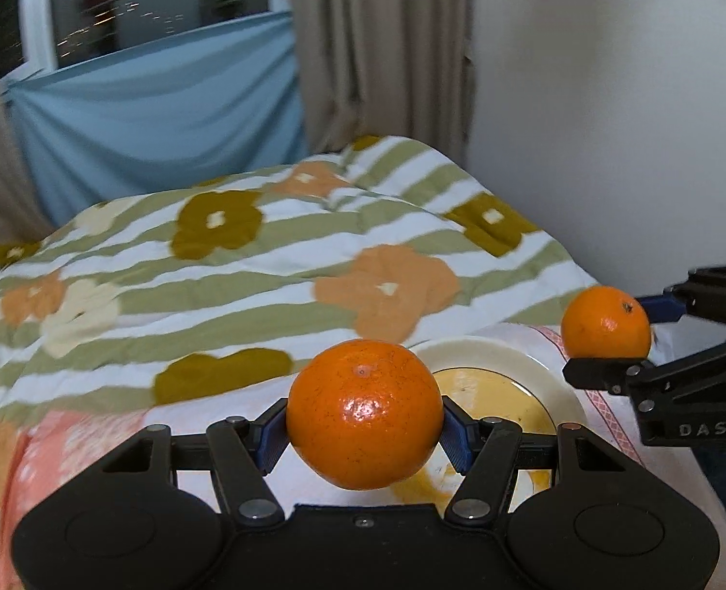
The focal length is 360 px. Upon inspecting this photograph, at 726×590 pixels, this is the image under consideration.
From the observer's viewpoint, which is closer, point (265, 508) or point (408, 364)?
point (265, 508)

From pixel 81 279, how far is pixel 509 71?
4.624ft

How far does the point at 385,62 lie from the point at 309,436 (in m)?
1.197

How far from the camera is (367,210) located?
844mm

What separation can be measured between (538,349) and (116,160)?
147.2 cm

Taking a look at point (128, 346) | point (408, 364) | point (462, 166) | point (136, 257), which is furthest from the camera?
point (462, 166)

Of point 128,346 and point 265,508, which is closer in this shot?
point 265,508

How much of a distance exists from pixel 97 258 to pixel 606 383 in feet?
3.477

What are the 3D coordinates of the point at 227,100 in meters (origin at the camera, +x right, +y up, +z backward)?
(-0.497, 0.730, -1.139)

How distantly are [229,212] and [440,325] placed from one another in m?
0.569

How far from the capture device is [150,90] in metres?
0.993

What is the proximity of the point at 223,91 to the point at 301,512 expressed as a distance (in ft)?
4.633

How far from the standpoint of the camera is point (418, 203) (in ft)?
3.226

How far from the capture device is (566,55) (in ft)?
2.394

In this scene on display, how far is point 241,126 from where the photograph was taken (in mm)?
1222

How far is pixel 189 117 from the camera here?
112.1 centimetres

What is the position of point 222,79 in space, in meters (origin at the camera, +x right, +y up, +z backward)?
(-0.508, 0.798, -1.082)

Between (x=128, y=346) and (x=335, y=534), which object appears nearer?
(x=335, y=534)

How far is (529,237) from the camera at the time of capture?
2.514ft

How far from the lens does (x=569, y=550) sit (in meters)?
0.041

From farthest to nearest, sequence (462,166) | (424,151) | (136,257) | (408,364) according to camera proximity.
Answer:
(462,166) > (424,151) > (136,257) > (408,364)

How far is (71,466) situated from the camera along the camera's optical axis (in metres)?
0.247

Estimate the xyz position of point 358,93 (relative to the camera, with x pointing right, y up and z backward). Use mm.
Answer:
(-15, 642, -1025)
